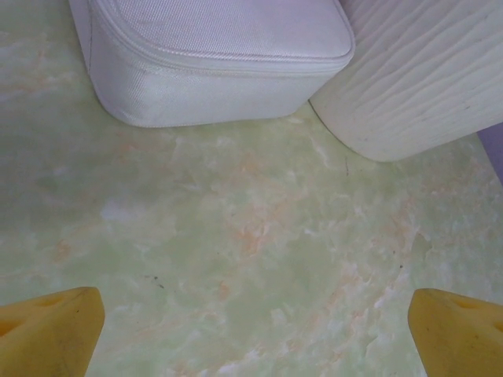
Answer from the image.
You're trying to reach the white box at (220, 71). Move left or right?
left
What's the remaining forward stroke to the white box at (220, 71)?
0.161 m
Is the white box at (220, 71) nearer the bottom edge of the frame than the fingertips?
no
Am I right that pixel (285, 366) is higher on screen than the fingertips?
no
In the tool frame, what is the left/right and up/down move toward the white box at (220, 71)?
0.026 m left, 0.039 m up
